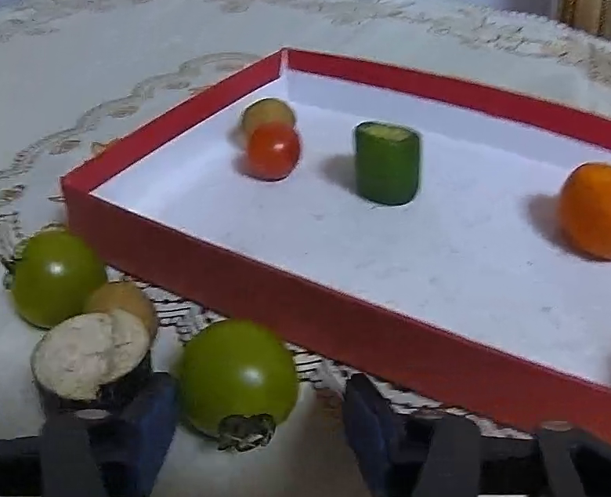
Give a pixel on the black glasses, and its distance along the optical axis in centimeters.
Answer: not in this picture
Where along the depth axis is the spot at pixel 68,12, counting from the camera, in centimeters? Just the number.
Answer: 56.9
Which is farther out, the spot at pixel 48,285 or the red tomato near 272,150?
Answer: red tomato near 272,150
